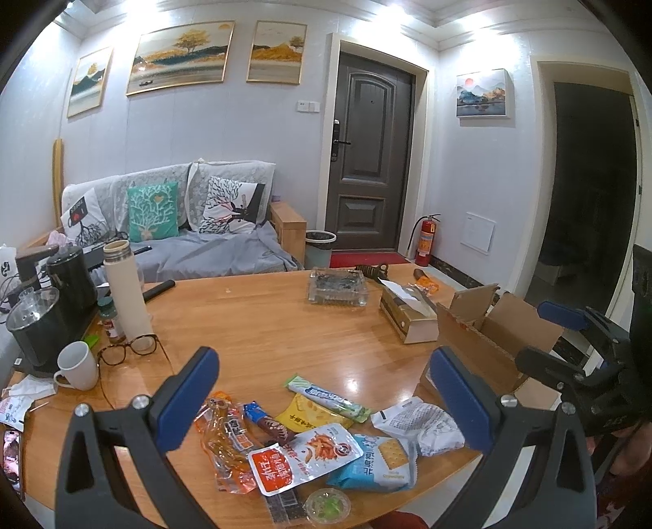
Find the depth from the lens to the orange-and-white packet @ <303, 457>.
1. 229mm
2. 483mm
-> 1
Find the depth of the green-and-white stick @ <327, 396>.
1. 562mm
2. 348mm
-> 2
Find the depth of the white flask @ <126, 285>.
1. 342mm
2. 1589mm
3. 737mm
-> 1
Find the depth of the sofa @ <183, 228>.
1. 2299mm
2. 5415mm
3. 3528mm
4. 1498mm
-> 4
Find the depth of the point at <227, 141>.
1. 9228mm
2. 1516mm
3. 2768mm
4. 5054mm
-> 2
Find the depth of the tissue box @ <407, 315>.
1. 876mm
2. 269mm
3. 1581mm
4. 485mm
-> 4
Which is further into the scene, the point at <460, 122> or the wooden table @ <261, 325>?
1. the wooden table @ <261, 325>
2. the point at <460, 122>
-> 2
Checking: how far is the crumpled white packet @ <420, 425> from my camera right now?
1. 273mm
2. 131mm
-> 1
